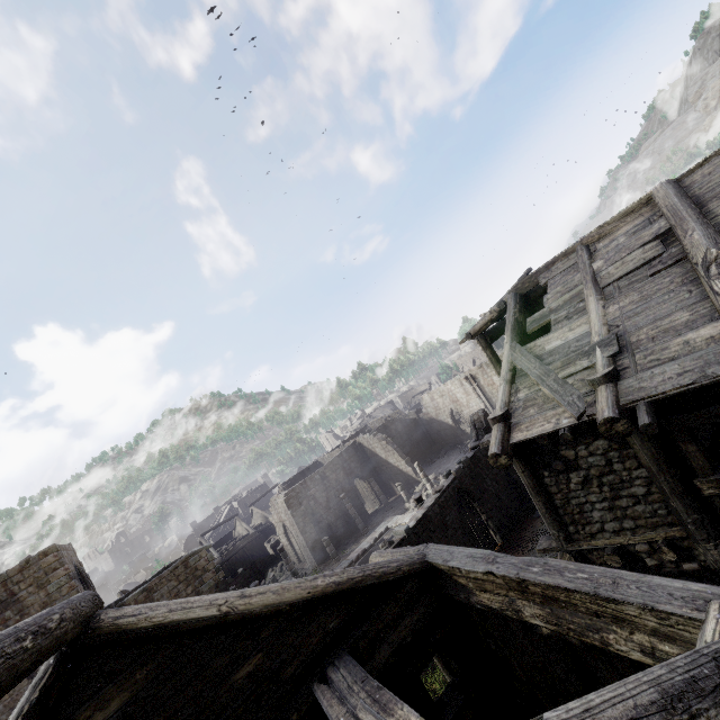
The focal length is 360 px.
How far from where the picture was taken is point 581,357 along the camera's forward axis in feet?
25.9

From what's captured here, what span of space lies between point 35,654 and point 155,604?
1.89 metres

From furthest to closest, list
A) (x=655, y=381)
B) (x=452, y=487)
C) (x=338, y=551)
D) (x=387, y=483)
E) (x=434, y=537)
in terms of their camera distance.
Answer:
(x=387, y=483), (x=338, y=551), (x=452, y=487), (x=434, y=537), (x=655, y=381)

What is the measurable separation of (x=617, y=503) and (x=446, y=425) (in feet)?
117

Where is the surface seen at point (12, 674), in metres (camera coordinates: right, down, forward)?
(-2.65, 2.40, 2.74)

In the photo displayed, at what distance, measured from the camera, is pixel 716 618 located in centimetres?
288

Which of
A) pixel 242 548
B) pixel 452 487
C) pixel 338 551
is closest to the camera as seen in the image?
pixel 452 487

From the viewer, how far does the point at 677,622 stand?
315cm

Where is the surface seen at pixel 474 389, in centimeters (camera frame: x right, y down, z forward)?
(1188, 310, 3747)

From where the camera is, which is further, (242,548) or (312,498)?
(242,548)

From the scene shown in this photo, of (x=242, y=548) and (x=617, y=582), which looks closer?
(x=617, y=582)

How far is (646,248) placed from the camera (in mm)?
8281

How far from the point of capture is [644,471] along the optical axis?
704 centimetres

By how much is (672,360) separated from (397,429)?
37.5m

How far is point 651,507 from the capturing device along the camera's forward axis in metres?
7.12

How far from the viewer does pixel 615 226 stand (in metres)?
9.71

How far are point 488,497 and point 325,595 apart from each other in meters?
15.5

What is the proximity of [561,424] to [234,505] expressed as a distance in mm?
65005

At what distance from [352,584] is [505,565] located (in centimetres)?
234

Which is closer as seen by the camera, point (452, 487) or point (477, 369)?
point (452, 487)

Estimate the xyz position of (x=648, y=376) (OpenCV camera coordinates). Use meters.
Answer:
(5.09, 0.29, 6.35)

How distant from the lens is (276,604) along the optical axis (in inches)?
202

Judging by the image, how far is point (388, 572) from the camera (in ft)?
19.4
